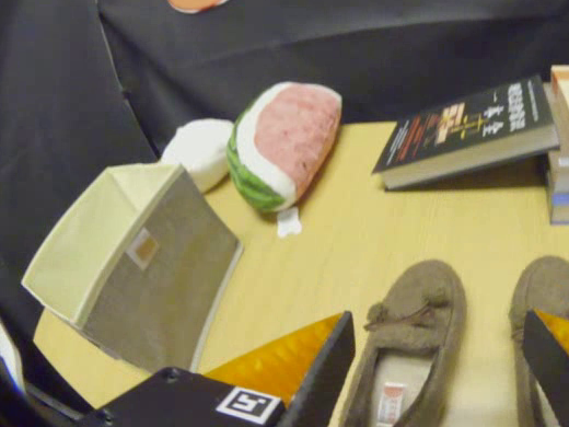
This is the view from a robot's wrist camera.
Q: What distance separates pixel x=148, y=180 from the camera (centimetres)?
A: 45.4 cm
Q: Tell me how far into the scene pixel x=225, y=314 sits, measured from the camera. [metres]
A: 0.443 m
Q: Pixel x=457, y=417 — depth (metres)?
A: 0.228 m
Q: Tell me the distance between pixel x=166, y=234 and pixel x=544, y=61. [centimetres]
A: 75.3 cm
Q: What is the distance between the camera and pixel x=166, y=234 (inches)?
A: 16.0 in
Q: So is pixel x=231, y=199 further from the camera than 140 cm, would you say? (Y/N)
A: N
